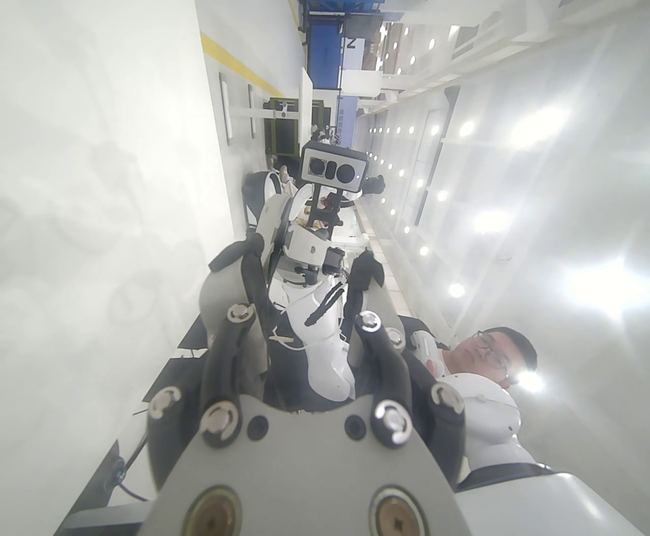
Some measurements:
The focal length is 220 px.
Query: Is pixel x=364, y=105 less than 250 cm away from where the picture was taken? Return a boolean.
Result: false
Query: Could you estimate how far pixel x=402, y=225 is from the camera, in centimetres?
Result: approximately 611.0 cm
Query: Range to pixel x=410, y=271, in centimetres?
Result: approximately 554.6 cm
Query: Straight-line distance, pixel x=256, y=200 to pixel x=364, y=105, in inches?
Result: approximately 182.4 in
